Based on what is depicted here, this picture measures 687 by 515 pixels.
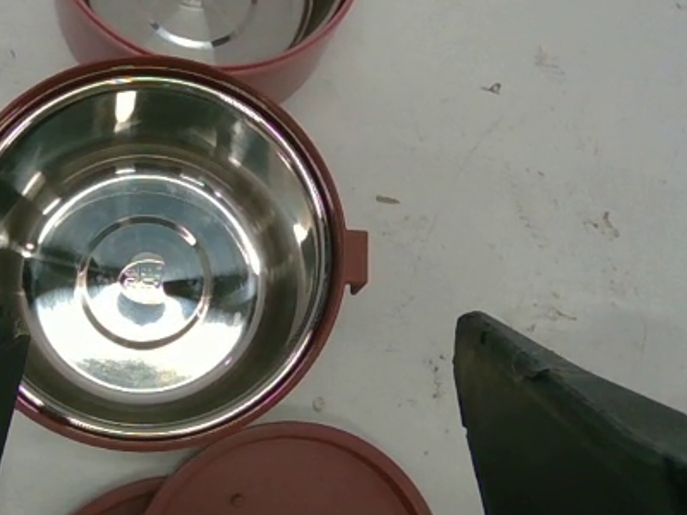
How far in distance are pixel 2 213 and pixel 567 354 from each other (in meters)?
0.29

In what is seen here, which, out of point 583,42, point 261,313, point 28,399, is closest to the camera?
point 28,399

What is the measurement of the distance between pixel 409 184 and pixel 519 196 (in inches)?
2.45

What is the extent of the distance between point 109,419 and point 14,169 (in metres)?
0.10

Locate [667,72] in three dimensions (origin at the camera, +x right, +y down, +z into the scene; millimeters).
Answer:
(189, -109, 455)

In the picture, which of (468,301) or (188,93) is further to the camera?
(468,301)

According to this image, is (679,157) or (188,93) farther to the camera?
(679,157)

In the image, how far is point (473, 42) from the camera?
1.391 feet

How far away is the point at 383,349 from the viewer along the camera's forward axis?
0.38m

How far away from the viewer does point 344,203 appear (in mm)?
385

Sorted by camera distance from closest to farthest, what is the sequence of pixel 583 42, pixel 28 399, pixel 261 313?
pixel 28 399, pixel 261 313, pixel 583 42

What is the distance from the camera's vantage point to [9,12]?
1.161ft

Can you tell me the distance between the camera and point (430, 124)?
1.335 ft

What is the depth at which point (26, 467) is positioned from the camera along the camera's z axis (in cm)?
32.0

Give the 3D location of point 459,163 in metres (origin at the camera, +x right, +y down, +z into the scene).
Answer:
(0.061, -0.050, 0.407)

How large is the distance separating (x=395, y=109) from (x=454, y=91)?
3.6cm

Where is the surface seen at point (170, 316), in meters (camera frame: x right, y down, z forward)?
(-0.078, 0.027, 0.329)

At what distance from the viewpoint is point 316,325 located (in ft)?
0.91

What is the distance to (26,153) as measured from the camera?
266 millimetres

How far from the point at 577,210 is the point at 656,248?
0.164 ft

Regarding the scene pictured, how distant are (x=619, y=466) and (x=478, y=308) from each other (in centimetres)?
31.4

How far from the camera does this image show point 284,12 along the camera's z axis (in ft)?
1.27
